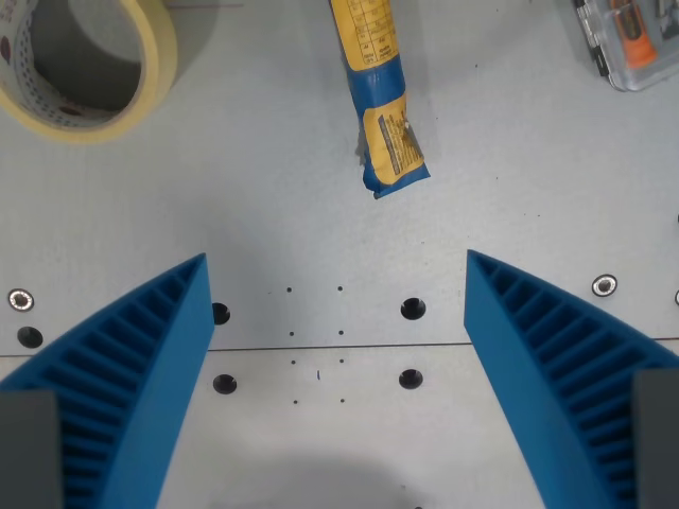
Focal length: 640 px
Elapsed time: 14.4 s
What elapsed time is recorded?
14.4 s
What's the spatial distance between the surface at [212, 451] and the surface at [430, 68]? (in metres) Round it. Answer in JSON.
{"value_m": 0.33}
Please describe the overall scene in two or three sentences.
Two blue, ribbed gripper fingers reach in from the left and right over a pale grey work surface with small holes and a dark seam. Towards the top of the view lie a roll of yellowish tape, a crumpled blue and yellow wrapper, and part of a clear case containing an orange item. The area directly between the fingers is empty.
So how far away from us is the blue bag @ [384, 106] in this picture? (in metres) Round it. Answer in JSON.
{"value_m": 0.37}
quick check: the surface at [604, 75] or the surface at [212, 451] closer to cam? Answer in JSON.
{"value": "surface at [604, 75]"}
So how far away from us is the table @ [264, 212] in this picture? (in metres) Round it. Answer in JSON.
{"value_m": 0.43}
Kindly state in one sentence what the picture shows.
The picture shows a gripper with blue ribbed fingers over a light grey surface on which a roll of tape, a blue and yellow wrapper and a clear case are lying.
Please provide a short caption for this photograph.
Robot gripper above a cluttered work surface
